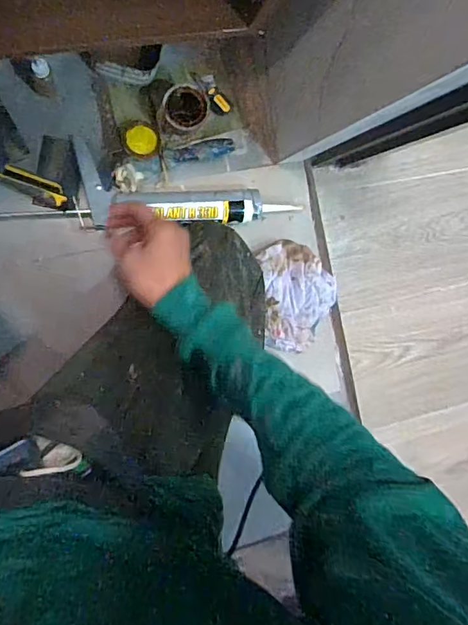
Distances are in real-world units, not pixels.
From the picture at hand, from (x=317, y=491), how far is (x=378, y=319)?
477 millimetres

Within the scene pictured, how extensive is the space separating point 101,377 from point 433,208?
65.8cm

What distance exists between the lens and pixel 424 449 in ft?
2.973

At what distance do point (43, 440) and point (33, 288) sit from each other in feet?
0.996

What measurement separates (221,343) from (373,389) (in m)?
0.487

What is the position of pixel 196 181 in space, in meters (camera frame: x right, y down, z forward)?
(-0.064, -0.221, 0.759)

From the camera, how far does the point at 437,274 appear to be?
0.886 metres

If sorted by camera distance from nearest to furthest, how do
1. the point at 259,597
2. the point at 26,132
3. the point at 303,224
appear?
1. the point at 259,597
2. the point at 26,132
3. the point at 303,224

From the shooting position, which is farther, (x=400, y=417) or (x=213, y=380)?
(x=400, y=417)

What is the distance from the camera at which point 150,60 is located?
0.671 meters

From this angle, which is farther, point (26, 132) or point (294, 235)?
point (294, 235)

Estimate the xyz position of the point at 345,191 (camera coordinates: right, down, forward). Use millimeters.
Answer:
(193, -216, 819)

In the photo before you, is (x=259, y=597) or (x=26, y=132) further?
(x=26, y=132)

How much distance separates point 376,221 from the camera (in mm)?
847

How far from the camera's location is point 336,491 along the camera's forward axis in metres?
0.442

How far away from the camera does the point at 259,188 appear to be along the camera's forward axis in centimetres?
79.4

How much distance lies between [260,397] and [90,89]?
56.0 cm

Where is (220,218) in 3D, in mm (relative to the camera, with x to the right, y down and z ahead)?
(-23, -153, 740)

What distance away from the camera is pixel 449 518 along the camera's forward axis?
1.350ft

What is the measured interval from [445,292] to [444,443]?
25.8 cm

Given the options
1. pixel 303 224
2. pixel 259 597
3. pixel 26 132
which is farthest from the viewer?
pixel 303 224

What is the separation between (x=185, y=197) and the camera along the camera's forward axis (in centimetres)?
72.7

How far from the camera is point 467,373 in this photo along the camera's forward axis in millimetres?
912
